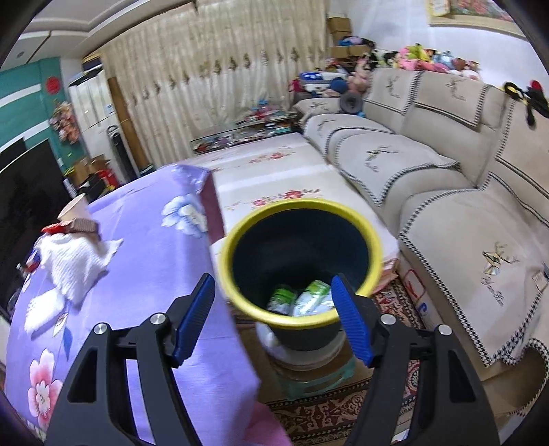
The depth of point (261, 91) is 7.7 feet.
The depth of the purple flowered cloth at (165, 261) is 0.8 feet.
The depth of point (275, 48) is 6.4 feet.
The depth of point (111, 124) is 5.9 feet.
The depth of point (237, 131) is 7.8 feet.
